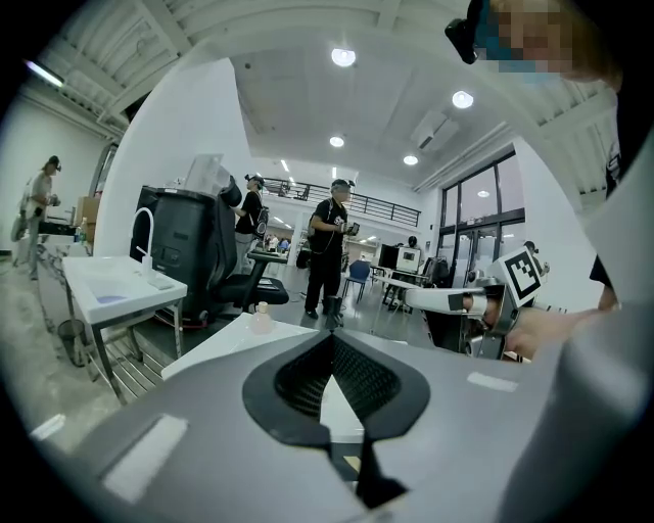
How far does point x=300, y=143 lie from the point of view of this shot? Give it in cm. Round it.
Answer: 528 cm.
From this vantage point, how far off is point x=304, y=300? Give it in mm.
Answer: 2340 mm.
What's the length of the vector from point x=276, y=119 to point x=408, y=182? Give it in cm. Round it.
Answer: 584 cm.
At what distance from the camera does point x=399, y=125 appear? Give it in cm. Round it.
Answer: 377 cm.
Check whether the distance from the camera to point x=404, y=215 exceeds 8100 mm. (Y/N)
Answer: N.
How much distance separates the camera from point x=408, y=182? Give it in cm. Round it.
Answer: 587 cm.
